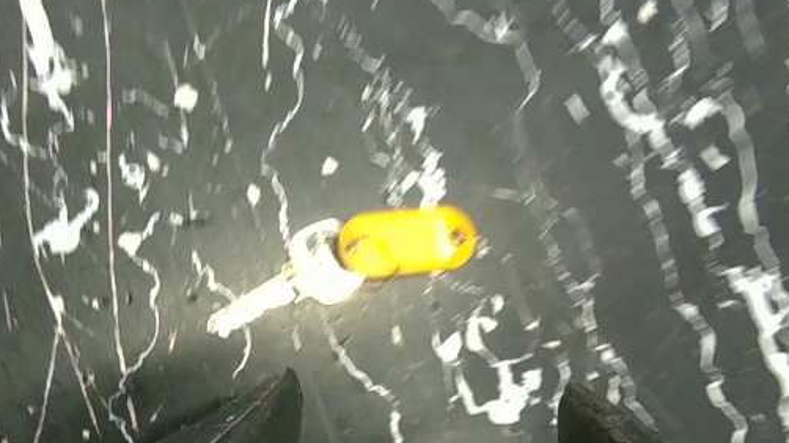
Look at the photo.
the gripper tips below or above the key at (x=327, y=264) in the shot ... Below.
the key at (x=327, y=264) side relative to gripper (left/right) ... Left.
